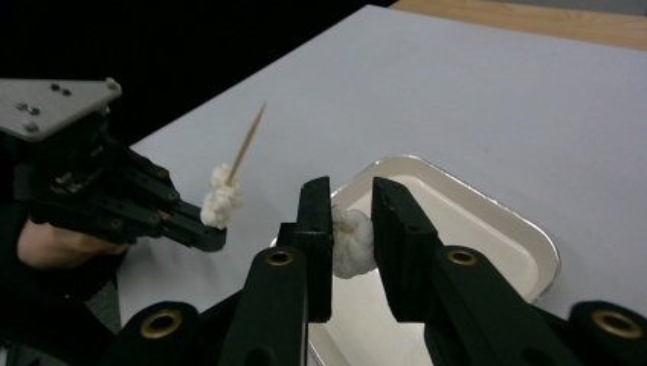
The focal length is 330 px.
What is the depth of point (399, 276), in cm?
7.7
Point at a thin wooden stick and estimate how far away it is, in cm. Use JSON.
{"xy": [260, 116], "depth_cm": 42.5}
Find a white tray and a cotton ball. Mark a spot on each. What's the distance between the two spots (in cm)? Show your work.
White tray: pixel (362, 339), depth ≈ 20.4 cm
Cotton ball: pixel (353, 261), depth ≈ 9.3 cm
Gap in the image plane ≈ 7.6 cm
Depth gap = 20.4 − 9.3 = 11.1 cm
Total distance = √(gap in the image plane² + depth gap²) = √(7.6² + 11.1²) = 13.5 cm
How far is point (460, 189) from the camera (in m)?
0.240
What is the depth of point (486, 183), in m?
0.254
